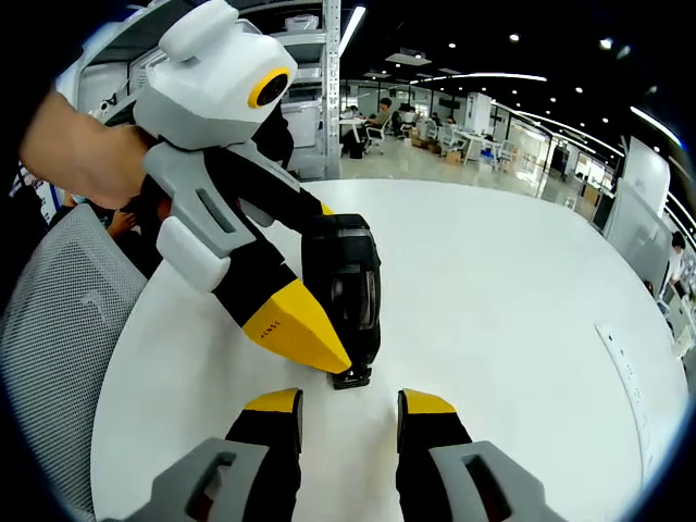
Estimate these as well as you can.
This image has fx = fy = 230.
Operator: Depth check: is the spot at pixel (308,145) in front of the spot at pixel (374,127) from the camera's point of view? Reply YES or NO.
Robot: YES.
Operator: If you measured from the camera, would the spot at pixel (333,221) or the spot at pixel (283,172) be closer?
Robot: Closer: the spot at pixel (333,221)
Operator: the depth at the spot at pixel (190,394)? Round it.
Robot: About 13 cm.
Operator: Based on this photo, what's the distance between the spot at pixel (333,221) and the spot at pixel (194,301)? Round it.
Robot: I get 19 cm.
